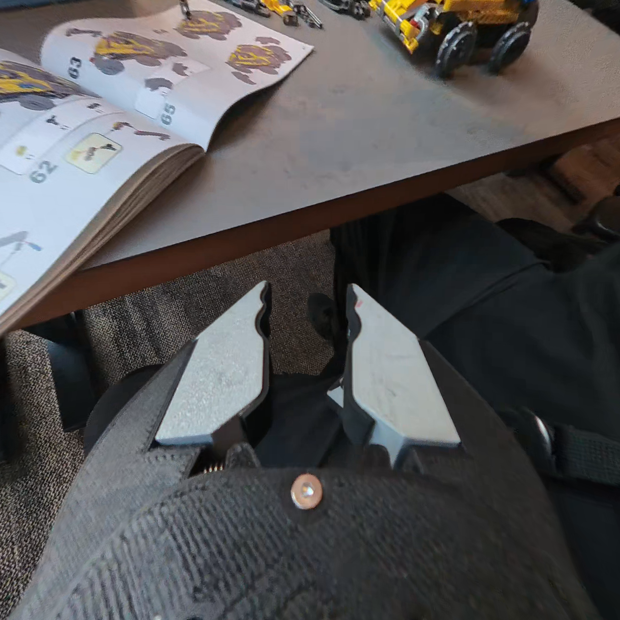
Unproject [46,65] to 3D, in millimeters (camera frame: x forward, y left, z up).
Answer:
(177, 179, 166)

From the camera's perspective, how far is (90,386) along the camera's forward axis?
678mm

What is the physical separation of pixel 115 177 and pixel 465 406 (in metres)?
0.18

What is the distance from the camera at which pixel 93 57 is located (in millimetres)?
174

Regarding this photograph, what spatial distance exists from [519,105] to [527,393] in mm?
307

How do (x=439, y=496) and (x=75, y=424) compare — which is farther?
(x=75, y=424)

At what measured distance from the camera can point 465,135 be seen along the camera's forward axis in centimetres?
23.7

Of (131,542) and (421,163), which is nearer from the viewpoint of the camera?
(131,542)

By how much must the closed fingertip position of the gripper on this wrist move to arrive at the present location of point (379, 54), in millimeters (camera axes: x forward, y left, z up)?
(118, -72, 250)

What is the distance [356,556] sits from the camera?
42 millimetres

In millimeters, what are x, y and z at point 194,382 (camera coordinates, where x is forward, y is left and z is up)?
(77, 34, -21)

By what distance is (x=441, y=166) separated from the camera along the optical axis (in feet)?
0.70

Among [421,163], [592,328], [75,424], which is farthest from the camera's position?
[75,424]

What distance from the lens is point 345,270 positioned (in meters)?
0.47

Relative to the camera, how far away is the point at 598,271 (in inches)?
7.55

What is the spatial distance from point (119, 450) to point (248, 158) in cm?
18.3

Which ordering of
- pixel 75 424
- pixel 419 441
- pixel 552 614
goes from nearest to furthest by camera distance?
pixel 552 614, pixel 419 441, pixel 75 424

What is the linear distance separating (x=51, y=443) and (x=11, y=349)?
29.1cm

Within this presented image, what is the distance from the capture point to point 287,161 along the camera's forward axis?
0.611ft

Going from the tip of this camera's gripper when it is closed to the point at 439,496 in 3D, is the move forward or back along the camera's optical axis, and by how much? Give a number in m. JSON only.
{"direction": "back", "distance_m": 0.103}

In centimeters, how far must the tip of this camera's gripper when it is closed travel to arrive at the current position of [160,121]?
14.9

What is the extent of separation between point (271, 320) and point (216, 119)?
706 millimetres

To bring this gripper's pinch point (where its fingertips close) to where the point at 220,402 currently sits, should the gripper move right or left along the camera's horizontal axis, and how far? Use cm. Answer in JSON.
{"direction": "left", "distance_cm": 2.4}

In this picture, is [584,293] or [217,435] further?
[584,293]

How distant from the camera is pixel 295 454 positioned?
19.6 centimetres

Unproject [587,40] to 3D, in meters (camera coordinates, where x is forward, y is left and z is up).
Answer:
(0.393, -0.419, 0.407)

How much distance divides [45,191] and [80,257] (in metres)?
0.04
